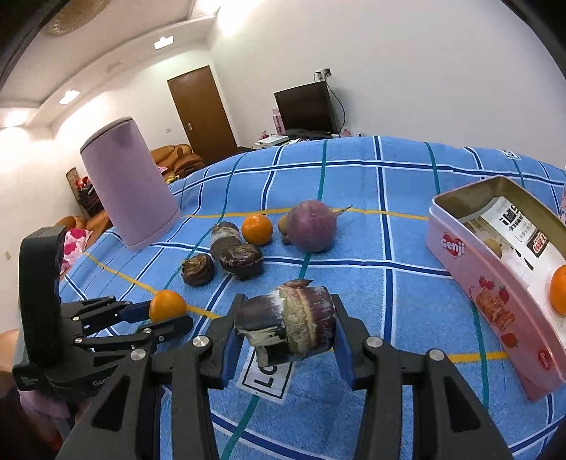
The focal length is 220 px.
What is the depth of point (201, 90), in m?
3.20
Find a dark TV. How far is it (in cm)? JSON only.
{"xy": [305, 107], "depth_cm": 159.5}
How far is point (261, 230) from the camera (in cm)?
23.4
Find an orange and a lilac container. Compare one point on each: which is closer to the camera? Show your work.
Orange: pixel (256, 227), depth ≈ 23.2 cm
Lilac container: pixel (138, 202), depth ≈ 30.4 cm
Depths: 23.2 < 30.4
Closer: orange
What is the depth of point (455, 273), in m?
0.14
